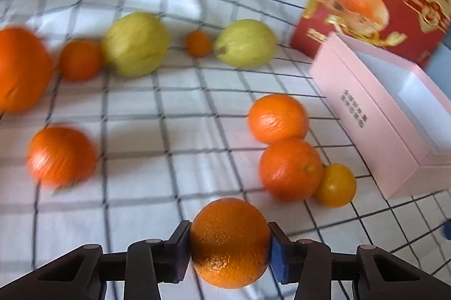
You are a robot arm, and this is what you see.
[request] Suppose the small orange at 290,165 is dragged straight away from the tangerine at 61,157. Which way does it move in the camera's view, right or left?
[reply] right
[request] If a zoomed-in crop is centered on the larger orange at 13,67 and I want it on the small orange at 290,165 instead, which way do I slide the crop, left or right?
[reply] right
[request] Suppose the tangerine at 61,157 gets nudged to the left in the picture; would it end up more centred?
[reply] no
